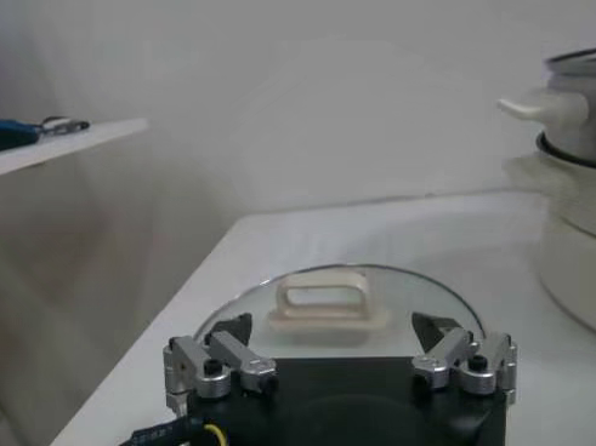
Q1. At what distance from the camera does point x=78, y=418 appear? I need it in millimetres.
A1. Estimated at 345 mm.

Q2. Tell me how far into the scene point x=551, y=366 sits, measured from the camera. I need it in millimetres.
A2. 306 mm.

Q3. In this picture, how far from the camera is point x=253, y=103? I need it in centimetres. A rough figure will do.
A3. It's about 70 cm away.

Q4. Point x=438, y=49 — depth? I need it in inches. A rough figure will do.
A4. It's 24 in away.

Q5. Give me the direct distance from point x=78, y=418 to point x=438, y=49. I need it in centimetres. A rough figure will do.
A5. Estimated: 66 cm.

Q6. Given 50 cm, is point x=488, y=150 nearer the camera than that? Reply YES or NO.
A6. NO

